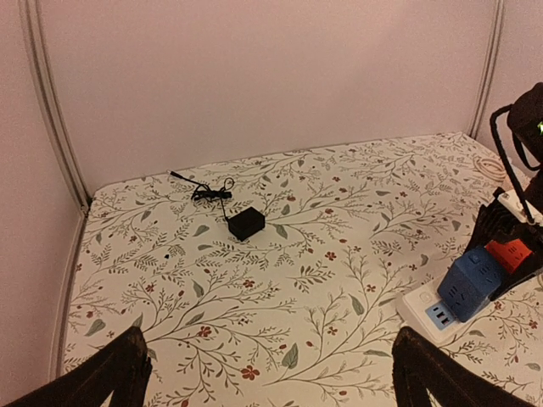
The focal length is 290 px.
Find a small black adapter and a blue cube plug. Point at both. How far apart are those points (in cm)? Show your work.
Small black adapter: at (249, 220), depth ≈ 44.6 cm
Blue cube plug: at (476, 275), depth ≈ 25.6 cm
Gap across the image ≈ 26.3 cm
Depth gap = 44.6 - 25.6 = 19.0 cm
Straight-line distance = sqrt(gap across the image^2 + depth gap^2) = sqrt(26.3^2 + 19.0^2) = 32.4 cm
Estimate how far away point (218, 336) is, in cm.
31.5
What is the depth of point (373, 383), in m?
0.260
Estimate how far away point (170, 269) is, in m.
0.396
